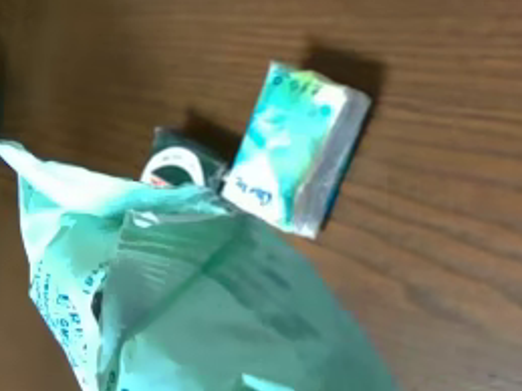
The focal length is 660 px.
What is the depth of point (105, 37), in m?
0.457
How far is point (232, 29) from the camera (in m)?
0.378
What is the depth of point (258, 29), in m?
0.364
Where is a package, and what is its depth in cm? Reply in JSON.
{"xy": [307, 115], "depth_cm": 30.4}
